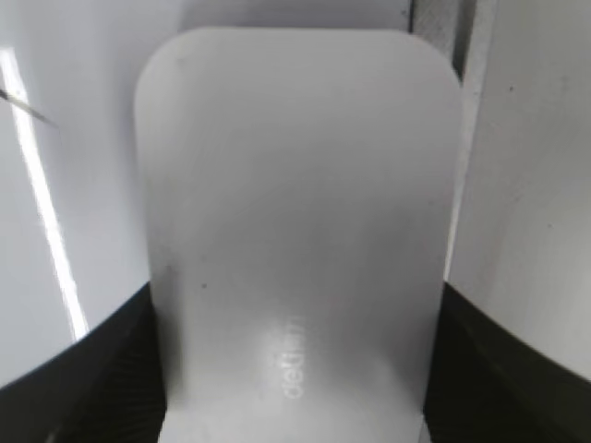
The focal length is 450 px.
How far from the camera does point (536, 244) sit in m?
0.136

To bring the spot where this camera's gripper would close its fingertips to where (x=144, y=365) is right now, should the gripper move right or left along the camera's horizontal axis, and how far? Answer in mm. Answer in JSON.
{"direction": "left", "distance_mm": 29}

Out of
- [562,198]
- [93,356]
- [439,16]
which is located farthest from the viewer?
[562,198]

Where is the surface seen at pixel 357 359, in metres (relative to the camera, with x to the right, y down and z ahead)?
(0.014, 0.035, 0.102)

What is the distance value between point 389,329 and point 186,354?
0.045m

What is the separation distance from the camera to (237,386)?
104 mm

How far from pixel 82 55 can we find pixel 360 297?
90 mm

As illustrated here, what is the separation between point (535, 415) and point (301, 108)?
0.205 feet

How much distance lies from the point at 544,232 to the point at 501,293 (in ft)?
0.079

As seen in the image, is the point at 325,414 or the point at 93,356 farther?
the point at 325,414

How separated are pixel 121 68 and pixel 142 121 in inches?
1.27

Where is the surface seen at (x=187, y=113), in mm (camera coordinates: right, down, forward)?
(-22, -18, 89)

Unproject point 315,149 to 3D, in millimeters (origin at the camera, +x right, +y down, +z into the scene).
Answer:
(4, -11, 90)

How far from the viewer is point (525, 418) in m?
0.062

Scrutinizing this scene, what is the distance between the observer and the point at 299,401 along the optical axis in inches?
4.12

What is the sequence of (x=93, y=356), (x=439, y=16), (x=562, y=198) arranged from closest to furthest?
(x=93, y=356) < (x=439, y=16) < (x=562, y=198)

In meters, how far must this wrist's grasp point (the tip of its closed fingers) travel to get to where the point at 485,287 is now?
0.064

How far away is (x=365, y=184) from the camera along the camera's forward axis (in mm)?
92

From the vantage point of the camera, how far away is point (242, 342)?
0.332ft

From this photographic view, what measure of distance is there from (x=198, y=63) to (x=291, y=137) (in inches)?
0.90

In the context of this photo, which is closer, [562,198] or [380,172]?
[380,172]

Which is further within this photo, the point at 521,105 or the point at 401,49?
the point at 521,105

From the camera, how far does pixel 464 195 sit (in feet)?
0.428

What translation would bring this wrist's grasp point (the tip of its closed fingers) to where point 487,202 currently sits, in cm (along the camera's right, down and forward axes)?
(5.6, -2.6, 1.0)

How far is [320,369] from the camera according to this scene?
0.103m

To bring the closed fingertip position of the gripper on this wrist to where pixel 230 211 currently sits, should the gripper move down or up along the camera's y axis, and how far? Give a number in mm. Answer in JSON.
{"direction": "up", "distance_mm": 24}

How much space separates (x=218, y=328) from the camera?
10.0 centimetres
